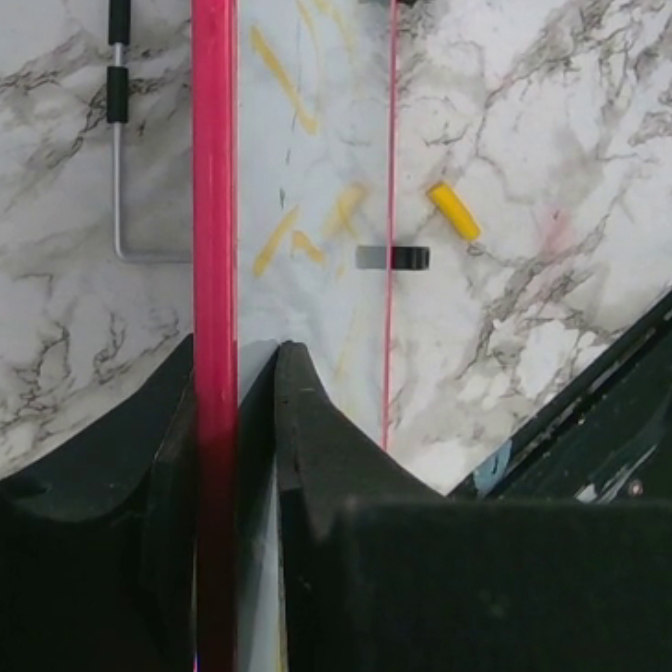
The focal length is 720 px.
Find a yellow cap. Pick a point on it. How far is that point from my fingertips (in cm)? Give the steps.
Where the fingertips would meet: at (237, 361), depth ~ 14.9 cm
Yellow cap: at (450, 205), depth ~ 42.4 cm
Forward = object depth - fingertip depth = 42.4 - 14.9 = 27.5 cm
Right of the fingertips ~ 11.3 cm
Down from the fingertips ~ -5.7 cm
Total distance = sqrt(forward**2 + right**2 + down**2) = sqrt(27.5**2 + 11.3**2 + (-5.7)**2) = 30.3 cm
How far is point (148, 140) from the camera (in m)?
0.354
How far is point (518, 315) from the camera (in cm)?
46.3
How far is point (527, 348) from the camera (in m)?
0.470
